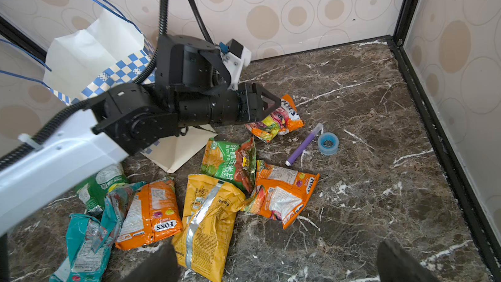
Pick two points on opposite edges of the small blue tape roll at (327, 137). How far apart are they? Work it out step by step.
Actual span ≈ 5.4 cm
Edge pixels: (328, 132), (328, 155)
Span in the image = 155 − 132 = 23 px
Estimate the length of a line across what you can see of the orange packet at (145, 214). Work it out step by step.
Actual span ≈ 11.1 cm
Edge pixels: (138, 191), (153, 242)
Span in the image = √((153 − 138)² + (242 − 191)²) = 53 px
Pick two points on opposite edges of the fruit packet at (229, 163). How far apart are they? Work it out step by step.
Actual span ≈ 13.4 cm
Edge pixels: (202, 162), (255, 165)
Span in the image = √((255 − 202)² + (165 − 162)²) = 53 px
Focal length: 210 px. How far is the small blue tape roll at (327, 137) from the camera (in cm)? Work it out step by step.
Distance from the camera = focal length × actual span / span in the image = 210 × 5.4 / 23 = 49.3 cm
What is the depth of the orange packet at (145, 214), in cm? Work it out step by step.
Distance from the camera = focal length × actual span / span in the image = 210 × 11.1 / 53 = 44.0 cm
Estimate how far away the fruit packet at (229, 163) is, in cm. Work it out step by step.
Distance from the camera = focal length × actual span / span in the image = 210 × 13.4 / 53 = 53.1 cm
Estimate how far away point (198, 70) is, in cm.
28.0
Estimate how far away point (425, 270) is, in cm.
7.3
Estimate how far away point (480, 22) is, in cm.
39.1
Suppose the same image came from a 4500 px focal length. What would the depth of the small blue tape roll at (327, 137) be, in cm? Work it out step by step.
Distance from the camera = focal length × actual span / span in the image = 4500 × 5.4 / 23 = 1056.5 cm
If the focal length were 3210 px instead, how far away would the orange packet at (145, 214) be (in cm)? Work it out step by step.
Distance from the camera = focal length × actual span / span in the image = 3210 × 11.1 / 53 = 672.3 cm
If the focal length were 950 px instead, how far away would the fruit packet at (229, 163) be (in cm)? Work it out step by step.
Distance from the camera = focal length × actual span / span in the image = 950 × 13.4 / 53 = 240.2 cm
